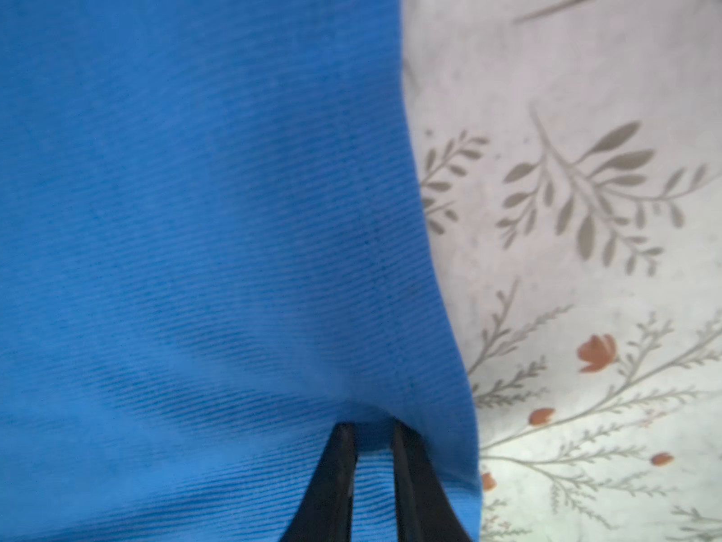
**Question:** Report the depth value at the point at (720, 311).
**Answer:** around 8.0 centimeters

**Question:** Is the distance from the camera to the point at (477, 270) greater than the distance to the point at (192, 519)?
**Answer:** no

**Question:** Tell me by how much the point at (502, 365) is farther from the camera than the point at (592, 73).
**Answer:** around 2.5 centimeters

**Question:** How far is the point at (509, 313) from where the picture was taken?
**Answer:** around 8.3 centimeters

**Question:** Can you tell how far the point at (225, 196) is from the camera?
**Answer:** around 7.3 centimeters

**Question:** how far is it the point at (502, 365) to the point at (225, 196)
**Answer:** around 8.7 centimeters

